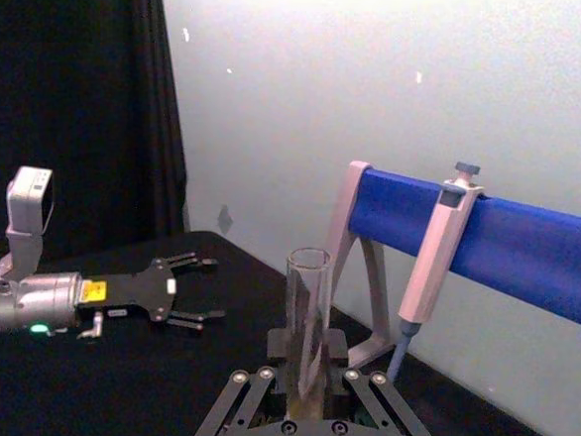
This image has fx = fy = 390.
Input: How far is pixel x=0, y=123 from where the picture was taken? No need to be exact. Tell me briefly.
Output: Close to 791 mm.
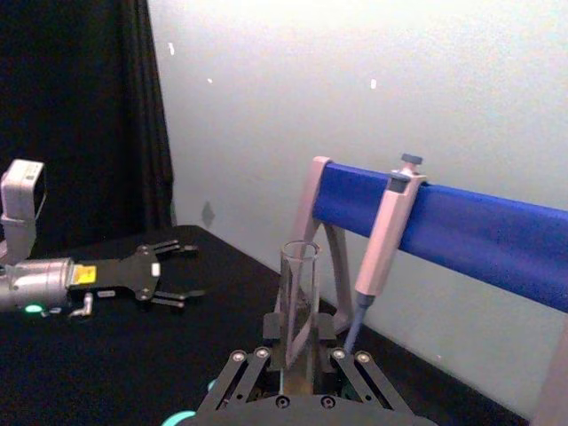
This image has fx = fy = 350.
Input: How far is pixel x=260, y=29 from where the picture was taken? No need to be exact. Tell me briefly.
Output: Close to 605 mm.
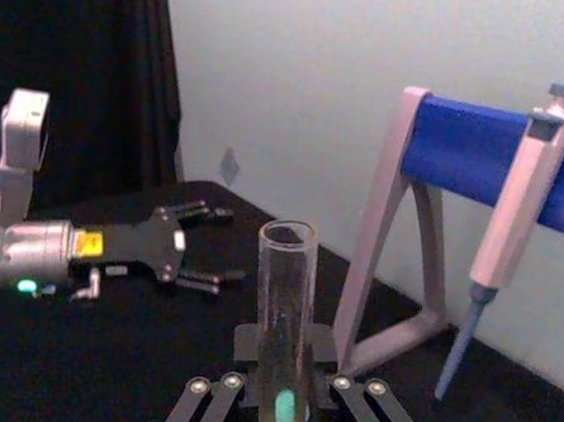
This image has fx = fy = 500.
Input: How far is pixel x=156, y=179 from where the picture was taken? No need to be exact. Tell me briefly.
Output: Close to 1056 mm.
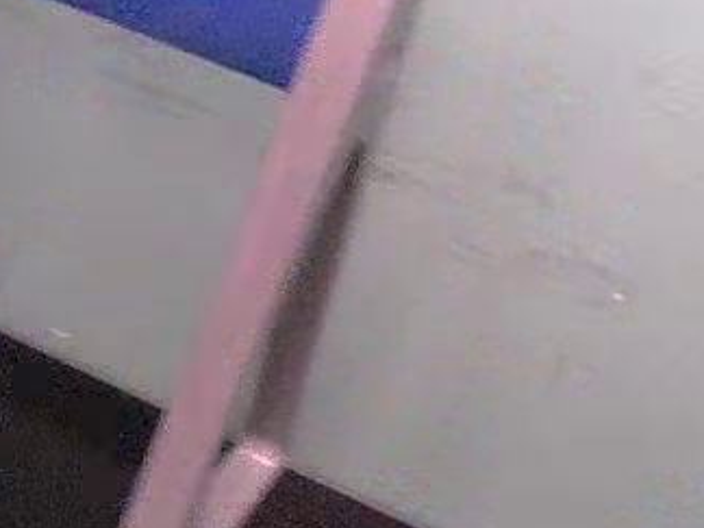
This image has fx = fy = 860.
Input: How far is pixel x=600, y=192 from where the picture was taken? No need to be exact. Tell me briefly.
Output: Close to 389 mm.
